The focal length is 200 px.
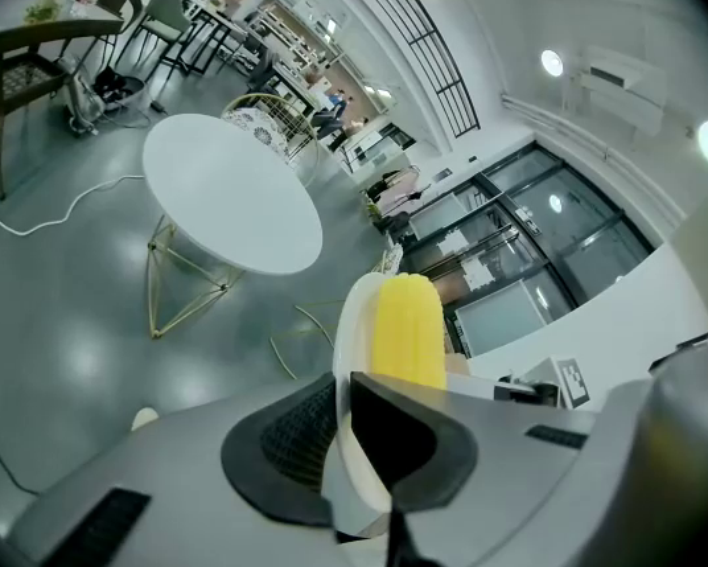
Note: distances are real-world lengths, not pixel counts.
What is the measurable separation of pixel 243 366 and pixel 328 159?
4481 mm

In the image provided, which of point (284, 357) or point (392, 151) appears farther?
point (392, 151)

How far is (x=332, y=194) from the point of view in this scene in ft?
9.946

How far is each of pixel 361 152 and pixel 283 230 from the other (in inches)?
252.40

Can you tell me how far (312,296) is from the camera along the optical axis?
4.816 ft

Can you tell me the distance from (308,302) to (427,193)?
13.704 feet

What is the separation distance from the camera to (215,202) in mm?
305

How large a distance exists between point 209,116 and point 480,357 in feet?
11.498

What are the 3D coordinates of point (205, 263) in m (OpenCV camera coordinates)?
(-0.741, -0.096, 0.849)

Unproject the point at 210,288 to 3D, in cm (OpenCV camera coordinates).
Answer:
(-68.3, 2.9, 82.5)

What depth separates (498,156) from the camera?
11.998 ft

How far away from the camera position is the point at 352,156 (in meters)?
5.523

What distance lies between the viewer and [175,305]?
2.135ft

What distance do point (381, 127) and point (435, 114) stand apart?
219.9 cm

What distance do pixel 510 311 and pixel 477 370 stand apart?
113.6 cm

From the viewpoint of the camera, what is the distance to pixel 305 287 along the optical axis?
145.0cm

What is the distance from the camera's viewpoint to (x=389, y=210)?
14.565 feet

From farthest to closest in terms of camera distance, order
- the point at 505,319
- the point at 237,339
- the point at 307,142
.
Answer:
1. the point at 505,319
2. the point at 307,142
3. the point at 237,339

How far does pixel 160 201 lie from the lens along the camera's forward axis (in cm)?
20.4

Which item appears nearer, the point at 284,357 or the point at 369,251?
the point at 284,357

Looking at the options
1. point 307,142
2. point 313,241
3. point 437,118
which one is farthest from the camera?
point 437,118

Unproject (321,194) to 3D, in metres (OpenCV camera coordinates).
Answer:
(-0.444, -1.248, 2.643)
